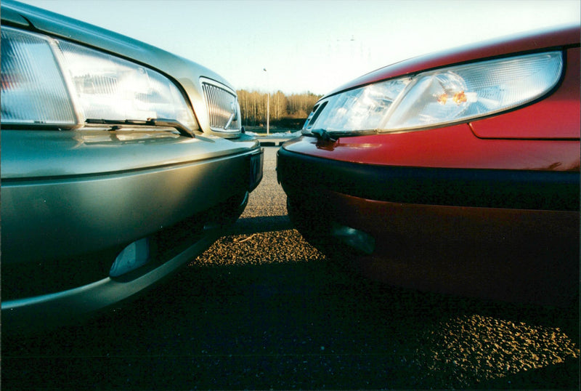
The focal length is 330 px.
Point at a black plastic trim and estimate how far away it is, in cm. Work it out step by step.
Location: (431, 183)
Endpoints: (279, 172), (577, 194)
Apparent size = sqrt((577 - 279)^2 + (194 - 172)^2) = 299 px
Actual size ≈ 63.4 cm
Depth = focal length * actual size / apparent size = 330 * 63.4 / 299 = 70.0 cm
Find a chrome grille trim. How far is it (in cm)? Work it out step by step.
Location: (221, 107)
Endpoints: (208, 79), (232, 132)
Apparent size = sqrt((232 - 208)^2 + (132 - 79)^2) = 58 px
Actual size ≈ 22.0 cm
Depth = focal length * actual size / apparent size = 330 * 22.0 / 58 = 125.2 cm
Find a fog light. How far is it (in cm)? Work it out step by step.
Location: (354, 238)
Endpoints: (331, 228), (375, 248)
Apparent size = sqrt((375 - 331)^2 + (248 - 228)^2) = 48 px
Actual size ≈ 11.9 cm
Depth = focal length * actual size / apparent size = 330 * 11.9 / 48 = 81.8 cm
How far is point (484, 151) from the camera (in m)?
0.678
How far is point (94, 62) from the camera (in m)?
0.745
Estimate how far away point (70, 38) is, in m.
0.701
